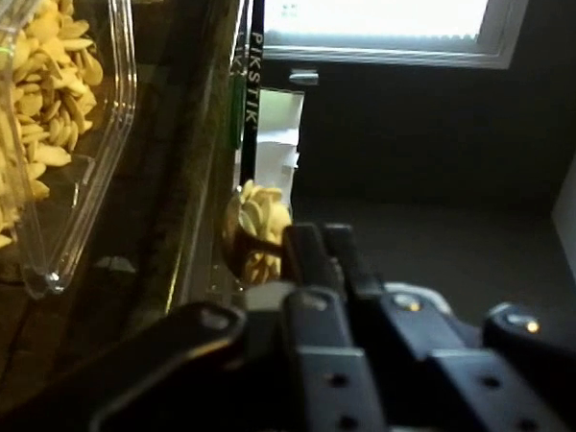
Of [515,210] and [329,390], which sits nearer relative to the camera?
[329,390]

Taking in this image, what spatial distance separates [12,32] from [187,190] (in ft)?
0.865

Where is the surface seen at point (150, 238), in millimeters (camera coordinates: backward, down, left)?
(-538, 18, 107)

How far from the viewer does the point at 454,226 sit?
12.101 ft

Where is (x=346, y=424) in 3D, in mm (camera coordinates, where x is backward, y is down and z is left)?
(-91, 26, -7)

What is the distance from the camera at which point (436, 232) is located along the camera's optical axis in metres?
3.656

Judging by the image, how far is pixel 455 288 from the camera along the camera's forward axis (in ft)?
11.274

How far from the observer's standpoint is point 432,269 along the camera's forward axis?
3.504 meters

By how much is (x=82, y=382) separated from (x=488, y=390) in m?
0.056

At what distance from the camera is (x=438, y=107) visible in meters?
3.314

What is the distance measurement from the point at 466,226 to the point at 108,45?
3433 millimetres

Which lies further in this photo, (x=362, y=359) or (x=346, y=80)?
(x=346, y=80)

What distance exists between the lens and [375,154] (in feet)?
11.513

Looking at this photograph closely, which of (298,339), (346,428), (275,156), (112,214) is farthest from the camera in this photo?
(275,156)

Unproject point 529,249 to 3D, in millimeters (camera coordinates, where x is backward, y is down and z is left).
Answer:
(-3605, 157, -1145)

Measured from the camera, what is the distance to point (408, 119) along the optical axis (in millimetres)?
3367

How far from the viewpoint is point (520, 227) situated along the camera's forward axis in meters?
3.693

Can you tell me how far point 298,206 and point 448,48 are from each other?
108.0cm

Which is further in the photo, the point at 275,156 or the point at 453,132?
the point at 453,132

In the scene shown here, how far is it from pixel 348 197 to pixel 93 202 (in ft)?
11.013

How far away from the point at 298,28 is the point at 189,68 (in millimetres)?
2479

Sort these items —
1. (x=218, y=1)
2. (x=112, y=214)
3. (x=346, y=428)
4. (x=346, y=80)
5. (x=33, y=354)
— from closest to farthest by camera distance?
(x=346, y=428) < (x=33, y=354) < (x=112, y=214) < (x=218, y=1) < (x=346, y=80)

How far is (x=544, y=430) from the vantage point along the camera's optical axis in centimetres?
9.3
